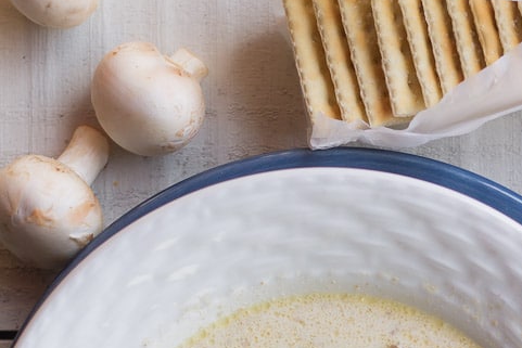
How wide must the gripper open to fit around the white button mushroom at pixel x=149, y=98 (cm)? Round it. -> 4 centimetres
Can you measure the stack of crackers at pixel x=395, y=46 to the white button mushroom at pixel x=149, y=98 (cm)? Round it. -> 9 centimetres
